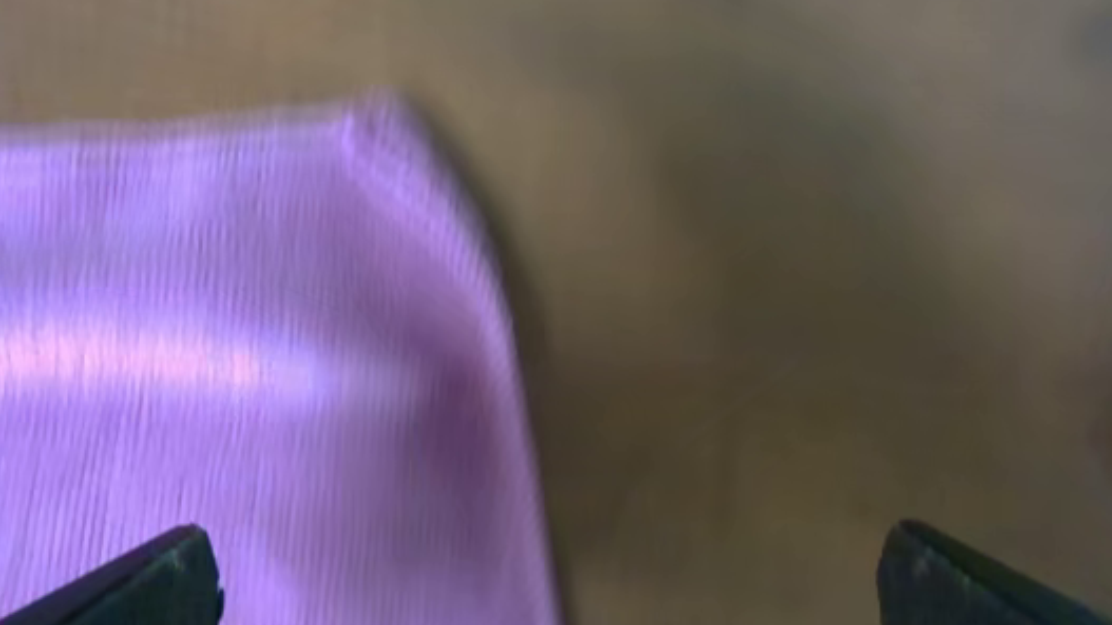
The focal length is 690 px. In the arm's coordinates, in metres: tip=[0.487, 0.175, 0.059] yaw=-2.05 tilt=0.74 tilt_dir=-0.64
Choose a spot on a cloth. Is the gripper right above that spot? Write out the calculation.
Cloth: at (190, 326)
Going straight down, the gripper lands at: (497, 562)
Gap right in the image ~ -0.073 m
Gap up in the image ~ 0.052 m
Image right, in the arm's axes = (cos(yaw), sin(yaw)) = (cos(-2.05), sin(-2.05)) = (-0.461, -0.887)
Image up, in the arm's axes = (-sin(yaw), cos(yaw)) = (0.887, -0.461)
Move = gap right * image right + gap up * image up = -0.073 * (-0.461, -0.887) + 0.052 * (0.887, -0.461) = (0.080, 0.041) m
New position = tip + move = (0.487, 0.175) + (0.080, 0.041) = (0.567, 0.216) m
Length of the move = sqrt(0.080**2 + 0.041**2) = 0.090 m
Lined up (within 0.02 m)? 0.090 >= 0.02, so no
